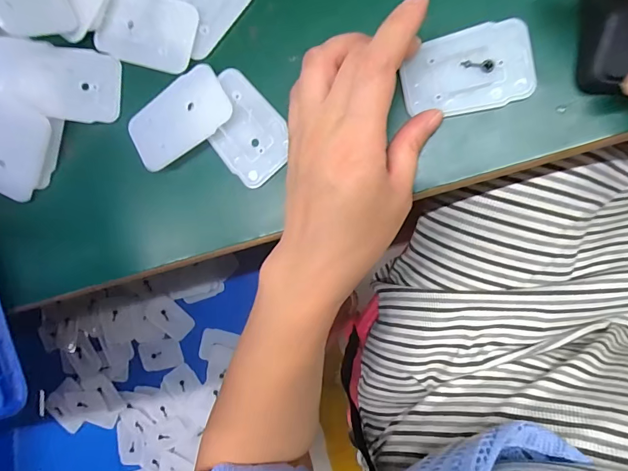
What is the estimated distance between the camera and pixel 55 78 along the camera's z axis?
26.1 cm

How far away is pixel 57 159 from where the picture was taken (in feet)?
0.928

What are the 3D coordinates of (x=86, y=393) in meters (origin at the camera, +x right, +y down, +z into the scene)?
(-0.346, 0.242, 0.612)

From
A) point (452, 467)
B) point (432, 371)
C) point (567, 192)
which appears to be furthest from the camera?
point (432, 371)

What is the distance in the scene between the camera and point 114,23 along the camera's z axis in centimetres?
25.6

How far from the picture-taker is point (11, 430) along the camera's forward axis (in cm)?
64.9

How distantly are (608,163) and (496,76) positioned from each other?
0.150m

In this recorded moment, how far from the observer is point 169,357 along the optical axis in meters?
0.597

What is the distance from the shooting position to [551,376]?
0.279 metres

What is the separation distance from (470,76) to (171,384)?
576 millimetres

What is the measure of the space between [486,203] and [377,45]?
168mm

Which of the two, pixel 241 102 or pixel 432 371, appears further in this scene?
pixel 432 371

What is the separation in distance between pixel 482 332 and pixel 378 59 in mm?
227

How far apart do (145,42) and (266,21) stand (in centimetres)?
7.9

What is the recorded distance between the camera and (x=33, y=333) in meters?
0.622

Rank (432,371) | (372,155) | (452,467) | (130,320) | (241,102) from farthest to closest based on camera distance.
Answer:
(130,320) → (432,371) → (241,102) → (452,467) → (372,155)

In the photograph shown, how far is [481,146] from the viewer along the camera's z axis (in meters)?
0.219

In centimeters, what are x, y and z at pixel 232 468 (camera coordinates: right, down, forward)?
(-5.2, 15.0, 25.5)

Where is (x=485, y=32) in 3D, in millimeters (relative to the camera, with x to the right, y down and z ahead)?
(95, -112, 210)

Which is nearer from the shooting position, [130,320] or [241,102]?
[241,102]

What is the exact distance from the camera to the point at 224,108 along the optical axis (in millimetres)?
243

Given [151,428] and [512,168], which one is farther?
[151,428]

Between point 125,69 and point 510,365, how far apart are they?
349 millimetres
